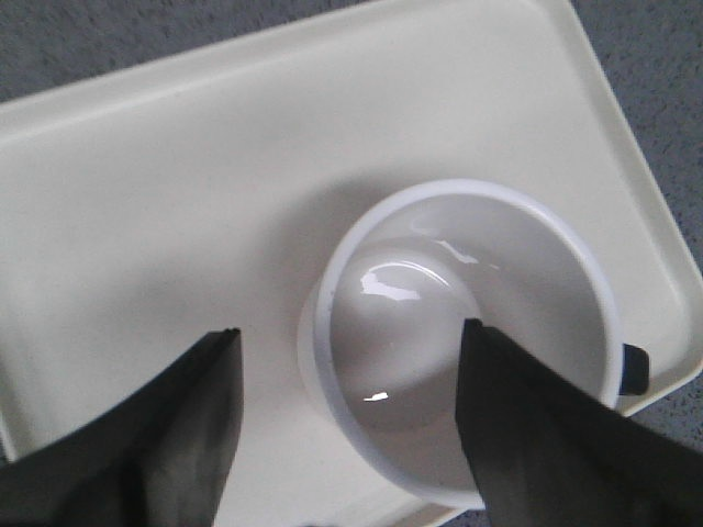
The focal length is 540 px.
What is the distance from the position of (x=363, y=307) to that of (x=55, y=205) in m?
0.134

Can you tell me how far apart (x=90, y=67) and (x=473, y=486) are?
0.724ft

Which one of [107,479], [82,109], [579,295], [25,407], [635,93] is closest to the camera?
[107,479]

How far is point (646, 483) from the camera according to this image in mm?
63

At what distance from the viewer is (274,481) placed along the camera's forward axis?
217mm

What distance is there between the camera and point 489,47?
27.6 cm

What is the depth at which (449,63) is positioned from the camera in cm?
26.9

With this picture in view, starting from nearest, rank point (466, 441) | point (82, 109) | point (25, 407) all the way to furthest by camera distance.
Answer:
1. point (466, 441)
2. point (25, 407)
3. point (82, 109)

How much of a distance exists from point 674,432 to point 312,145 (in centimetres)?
21.8

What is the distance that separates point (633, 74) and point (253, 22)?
20.3 cm

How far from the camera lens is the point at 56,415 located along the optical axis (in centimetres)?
20.7

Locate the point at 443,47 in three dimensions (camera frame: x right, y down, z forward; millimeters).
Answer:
(45, -96, 270)

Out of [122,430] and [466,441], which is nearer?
[122,430]

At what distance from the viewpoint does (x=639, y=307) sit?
0.870 feet

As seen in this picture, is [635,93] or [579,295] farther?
[635,93]

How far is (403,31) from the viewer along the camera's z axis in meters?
0.267

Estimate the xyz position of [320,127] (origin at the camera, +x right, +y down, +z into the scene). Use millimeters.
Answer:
(-15, -52, 249)

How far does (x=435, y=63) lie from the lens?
268 millimetres

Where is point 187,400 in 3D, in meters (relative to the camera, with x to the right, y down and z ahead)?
(-0.026, 0.026, 0.086)

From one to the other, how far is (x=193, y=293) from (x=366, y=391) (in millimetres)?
84

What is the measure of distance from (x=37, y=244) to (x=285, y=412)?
0.120 metres

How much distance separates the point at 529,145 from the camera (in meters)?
0.271
